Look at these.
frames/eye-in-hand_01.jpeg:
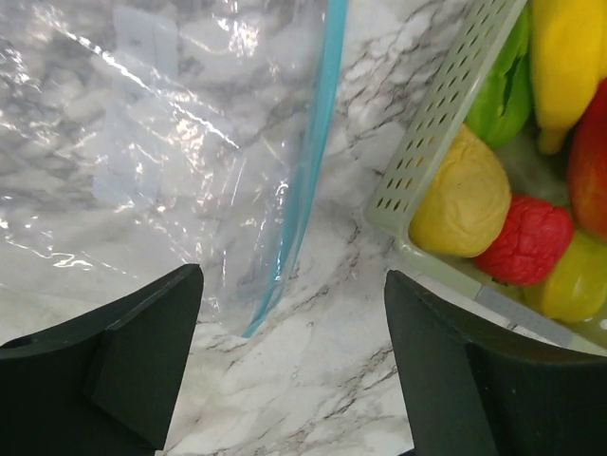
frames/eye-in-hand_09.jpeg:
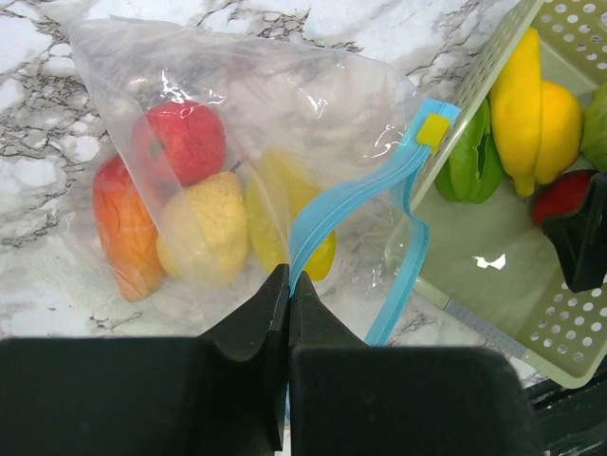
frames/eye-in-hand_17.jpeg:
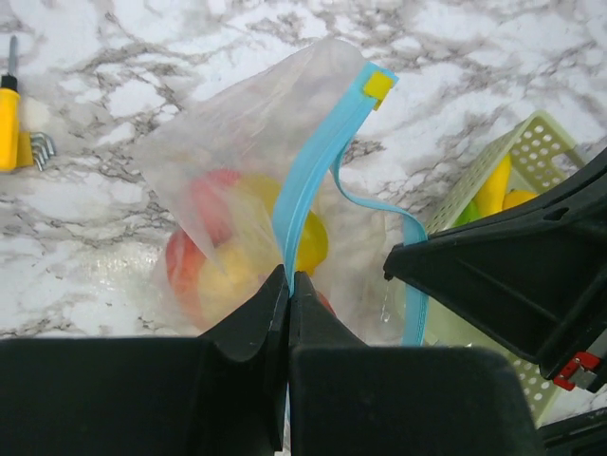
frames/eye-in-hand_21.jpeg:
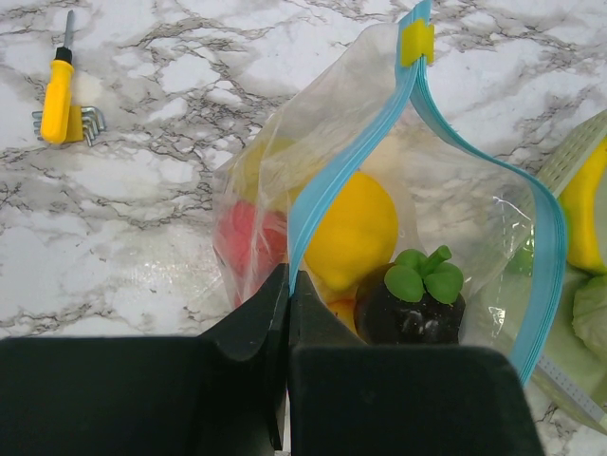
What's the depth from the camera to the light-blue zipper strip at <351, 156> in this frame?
13.1 cm.
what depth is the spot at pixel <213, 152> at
36.8 cm.
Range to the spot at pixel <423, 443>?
2.8 cm.
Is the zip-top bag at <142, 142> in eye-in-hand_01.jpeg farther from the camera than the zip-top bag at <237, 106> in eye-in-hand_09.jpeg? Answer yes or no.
No.
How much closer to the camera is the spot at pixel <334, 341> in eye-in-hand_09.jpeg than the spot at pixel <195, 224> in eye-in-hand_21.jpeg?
27.7 cm.
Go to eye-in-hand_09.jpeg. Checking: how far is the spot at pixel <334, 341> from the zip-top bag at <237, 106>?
28.8 cm.
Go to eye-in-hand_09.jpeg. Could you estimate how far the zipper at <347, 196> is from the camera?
14.0 cm.
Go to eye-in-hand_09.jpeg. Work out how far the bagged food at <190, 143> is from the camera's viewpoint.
28.3 cm.
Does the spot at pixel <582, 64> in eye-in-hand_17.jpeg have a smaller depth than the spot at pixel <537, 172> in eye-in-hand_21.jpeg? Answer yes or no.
No.
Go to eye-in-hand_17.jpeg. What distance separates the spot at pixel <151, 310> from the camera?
38.0 cm.
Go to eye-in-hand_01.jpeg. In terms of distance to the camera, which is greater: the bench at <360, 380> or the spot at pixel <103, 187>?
The bench at <360, 380>.
